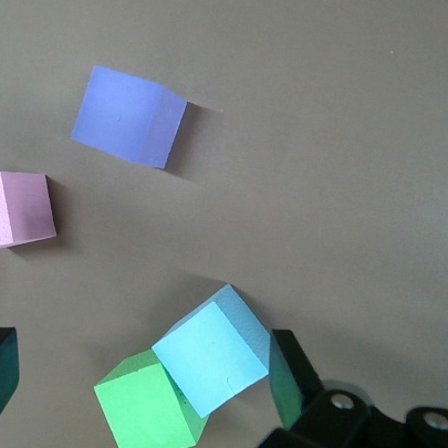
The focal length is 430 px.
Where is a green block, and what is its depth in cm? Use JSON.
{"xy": [150, 416], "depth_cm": 30.9}
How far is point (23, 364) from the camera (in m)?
0.416
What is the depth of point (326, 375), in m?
0.326
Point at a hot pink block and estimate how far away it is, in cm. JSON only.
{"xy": [1, 209], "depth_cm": 34.7}
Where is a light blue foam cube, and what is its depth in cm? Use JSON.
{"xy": [128, 120], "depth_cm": 31.4}
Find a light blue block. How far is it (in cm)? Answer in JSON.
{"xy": [215, 352], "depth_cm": 29.4}
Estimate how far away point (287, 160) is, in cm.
33.6
